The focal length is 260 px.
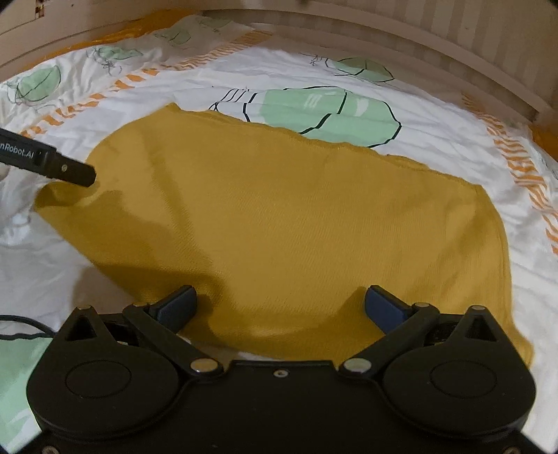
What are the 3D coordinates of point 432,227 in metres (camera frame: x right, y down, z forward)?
(0.113, -0.001, 0.173)

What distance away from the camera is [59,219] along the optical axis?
14.1cm

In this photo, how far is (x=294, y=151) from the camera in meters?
0.23

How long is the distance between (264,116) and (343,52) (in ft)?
2.26

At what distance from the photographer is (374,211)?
0.597 feet

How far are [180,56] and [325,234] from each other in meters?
0.71

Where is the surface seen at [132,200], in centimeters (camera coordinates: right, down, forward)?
(-10.9, -2.1, 16.6)

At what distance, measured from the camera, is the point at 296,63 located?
0.60 metres

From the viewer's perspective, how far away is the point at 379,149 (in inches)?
11.04

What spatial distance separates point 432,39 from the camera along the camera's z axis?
0.67m

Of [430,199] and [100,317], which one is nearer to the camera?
[100,317]

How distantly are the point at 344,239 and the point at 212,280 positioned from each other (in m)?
0.08

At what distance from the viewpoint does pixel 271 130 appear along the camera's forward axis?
25.2cm

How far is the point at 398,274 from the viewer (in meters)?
0.14

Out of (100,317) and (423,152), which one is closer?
(100,317)

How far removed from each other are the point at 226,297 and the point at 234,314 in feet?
0.03

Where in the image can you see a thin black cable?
(24, 319)

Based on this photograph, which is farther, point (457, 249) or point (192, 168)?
point (192, 168)
